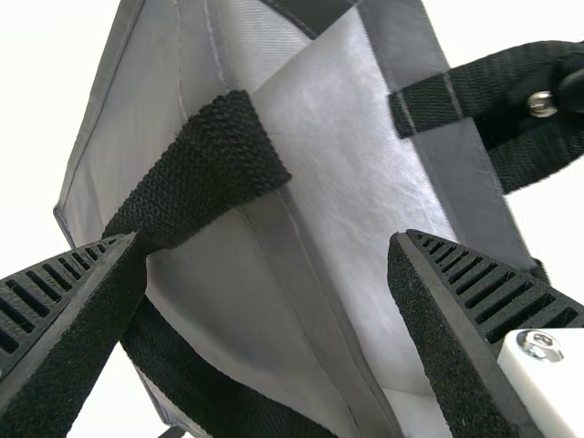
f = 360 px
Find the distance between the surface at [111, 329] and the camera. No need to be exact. Approximately 9 cm.
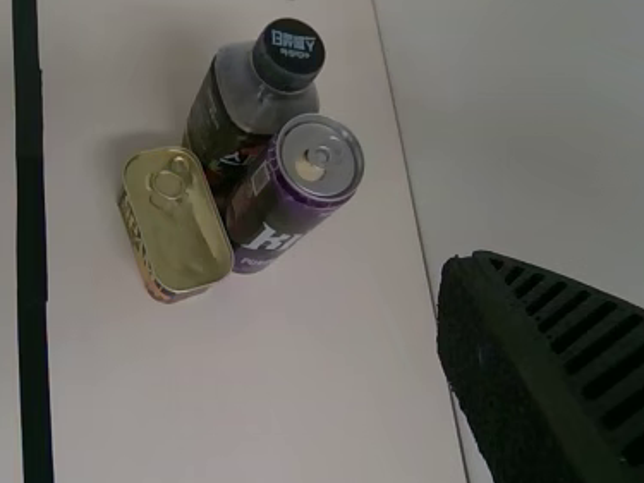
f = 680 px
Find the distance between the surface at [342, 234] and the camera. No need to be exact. Approximately 55 cm.
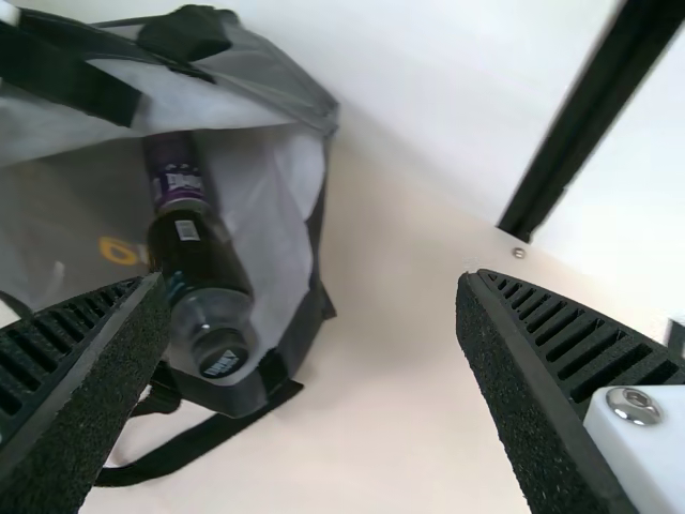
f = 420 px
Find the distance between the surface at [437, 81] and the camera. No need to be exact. Approximately 40 cm.
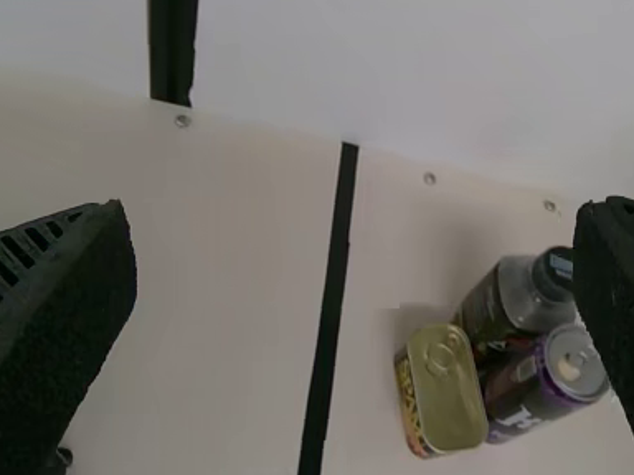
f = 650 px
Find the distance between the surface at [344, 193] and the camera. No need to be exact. Approximately 65 cm.
